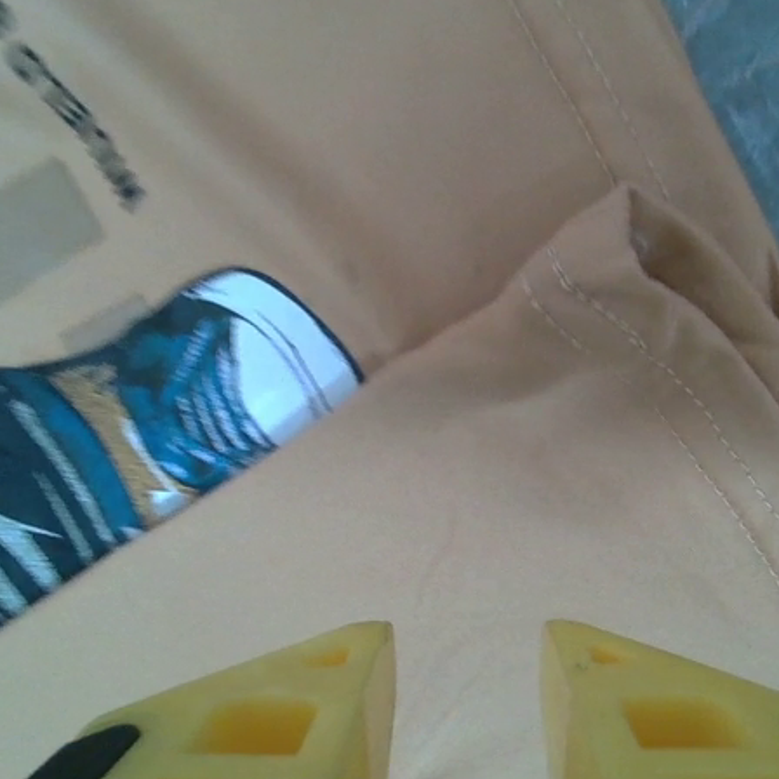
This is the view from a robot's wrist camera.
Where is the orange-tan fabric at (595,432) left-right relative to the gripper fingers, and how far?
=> 0.024m right
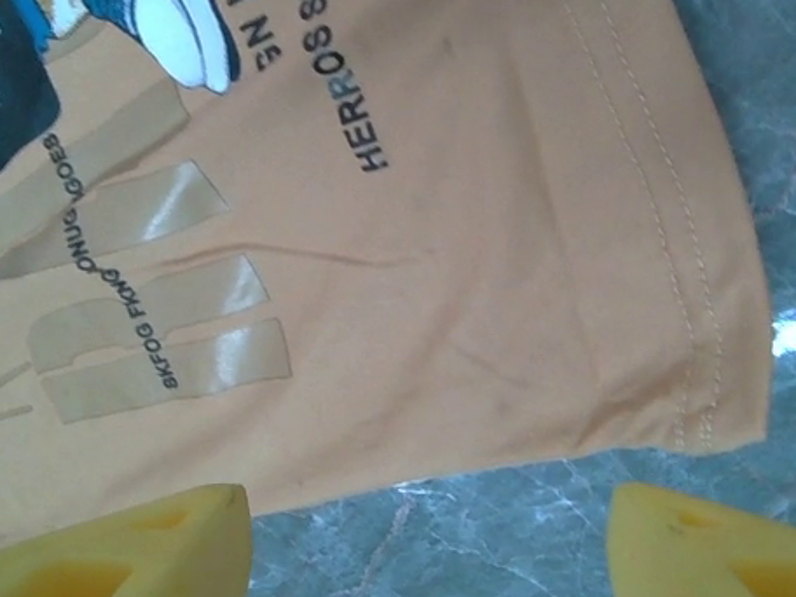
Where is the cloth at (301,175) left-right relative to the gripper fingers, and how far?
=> 0.032m left
